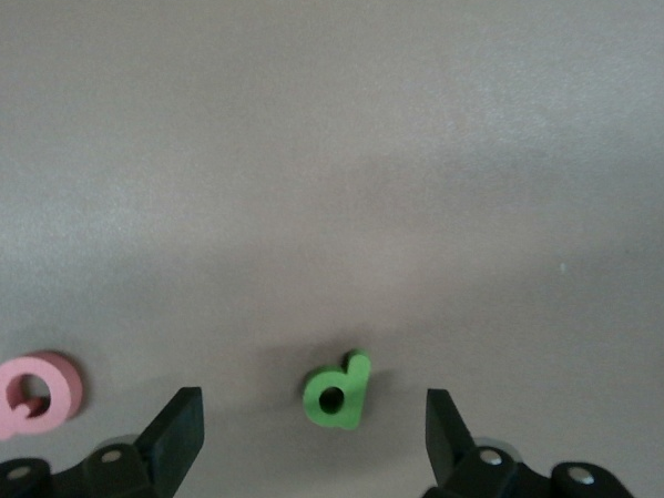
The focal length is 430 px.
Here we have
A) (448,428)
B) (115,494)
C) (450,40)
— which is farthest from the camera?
(450,40)

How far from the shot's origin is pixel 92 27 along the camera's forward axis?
16.2 centimetres

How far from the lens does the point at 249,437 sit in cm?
18.1

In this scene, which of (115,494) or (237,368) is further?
(237,368)

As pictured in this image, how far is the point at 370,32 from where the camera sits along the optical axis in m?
0.163

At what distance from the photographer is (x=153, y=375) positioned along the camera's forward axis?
0.583 ft

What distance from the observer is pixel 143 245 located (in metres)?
0.171

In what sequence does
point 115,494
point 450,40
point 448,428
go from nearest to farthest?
point 115,494 → point 448,428 → point 450,40

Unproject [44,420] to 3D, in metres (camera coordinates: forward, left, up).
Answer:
(0.171, 0.115, -0.069)

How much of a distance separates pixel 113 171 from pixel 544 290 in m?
0.179

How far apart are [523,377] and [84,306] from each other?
0.184 meters

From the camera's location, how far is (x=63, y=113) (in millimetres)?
165

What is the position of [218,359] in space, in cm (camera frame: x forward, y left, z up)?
(17.7, 4.7, -4.6)

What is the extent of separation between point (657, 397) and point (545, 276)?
7.5 cm

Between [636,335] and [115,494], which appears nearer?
[115,494]

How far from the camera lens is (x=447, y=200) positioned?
0.170m

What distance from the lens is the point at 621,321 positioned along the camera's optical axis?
0.176 metres

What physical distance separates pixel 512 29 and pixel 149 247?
0.540 feet

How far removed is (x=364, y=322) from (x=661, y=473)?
149 millimetres

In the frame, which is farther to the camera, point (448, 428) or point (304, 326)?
point (304, 326)

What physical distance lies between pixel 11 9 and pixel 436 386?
21.8 centimetres

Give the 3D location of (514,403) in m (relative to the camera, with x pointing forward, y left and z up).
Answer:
(0.180, -0.078, -0.066)

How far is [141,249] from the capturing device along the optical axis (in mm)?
171
